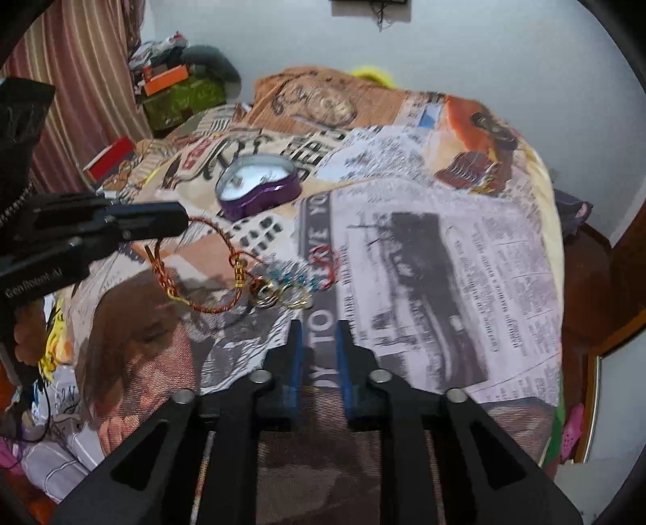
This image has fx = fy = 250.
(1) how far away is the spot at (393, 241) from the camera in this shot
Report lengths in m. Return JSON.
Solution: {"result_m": 0.214}
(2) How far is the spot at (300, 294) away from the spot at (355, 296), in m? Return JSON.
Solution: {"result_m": 0.039}
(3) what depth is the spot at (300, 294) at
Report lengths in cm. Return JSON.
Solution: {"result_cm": 17.5}
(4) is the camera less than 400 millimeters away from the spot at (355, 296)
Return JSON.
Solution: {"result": true}
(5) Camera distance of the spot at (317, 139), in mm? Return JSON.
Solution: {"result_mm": 357}
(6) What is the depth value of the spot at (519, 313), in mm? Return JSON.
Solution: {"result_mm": 173}
